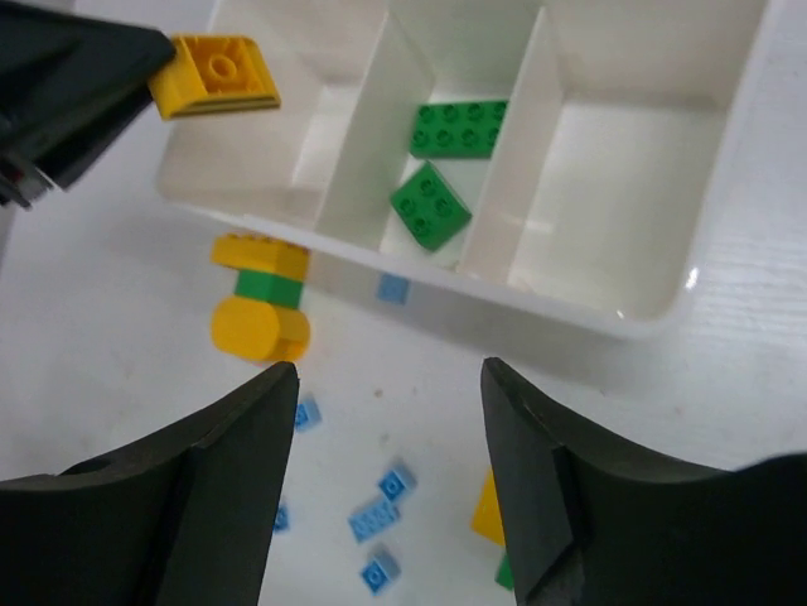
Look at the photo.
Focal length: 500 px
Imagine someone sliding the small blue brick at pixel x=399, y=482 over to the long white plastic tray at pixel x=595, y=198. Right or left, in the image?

right

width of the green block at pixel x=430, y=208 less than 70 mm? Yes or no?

yes

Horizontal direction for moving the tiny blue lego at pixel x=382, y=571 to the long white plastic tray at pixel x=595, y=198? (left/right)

right

